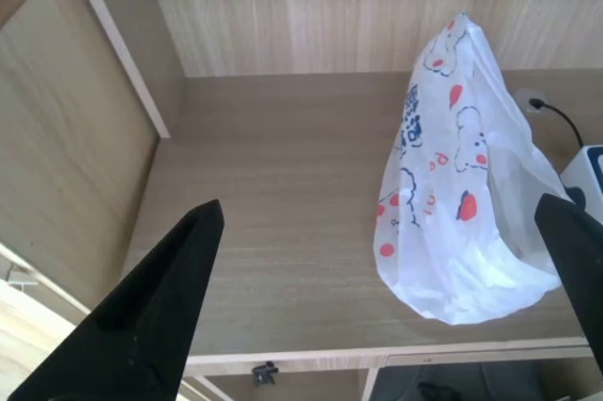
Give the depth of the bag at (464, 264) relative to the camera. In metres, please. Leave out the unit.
0.388

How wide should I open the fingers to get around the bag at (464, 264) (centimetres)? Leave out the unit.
21.4

